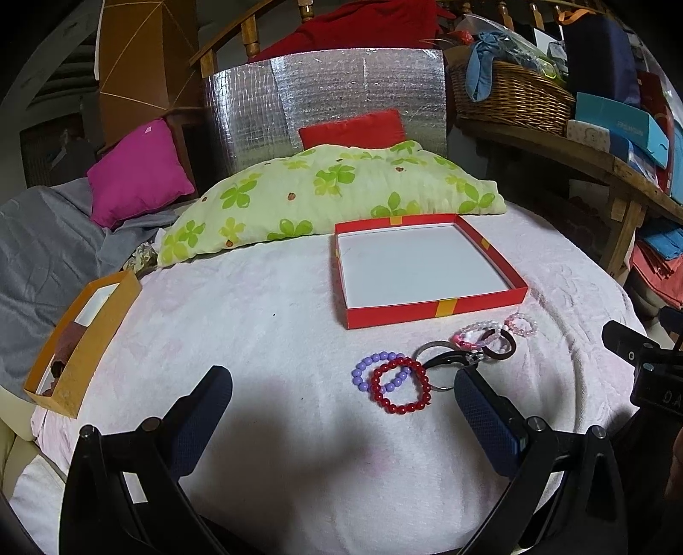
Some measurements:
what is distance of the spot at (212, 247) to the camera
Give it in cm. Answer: It's roughly 54.5 cm from the lens.
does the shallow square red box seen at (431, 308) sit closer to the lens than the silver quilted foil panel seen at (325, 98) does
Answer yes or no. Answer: Yes.
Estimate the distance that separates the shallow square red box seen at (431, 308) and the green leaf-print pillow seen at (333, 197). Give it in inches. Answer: It comes to 13.9 in.
